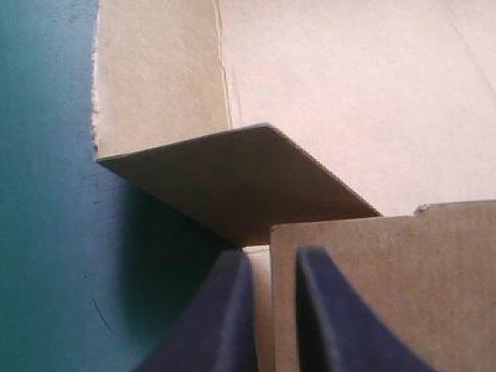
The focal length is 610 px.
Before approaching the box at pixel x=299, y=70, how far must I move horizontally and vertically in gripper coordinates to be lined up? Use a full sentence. It's 2.2 cm to the right and 3.5 cm down in the gripper's frame.
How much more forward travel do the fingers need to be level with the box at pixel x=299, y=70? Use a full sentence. The fingertips would come level with the box at pixel x=299, y=70 after a forward move of 30.1 cm.
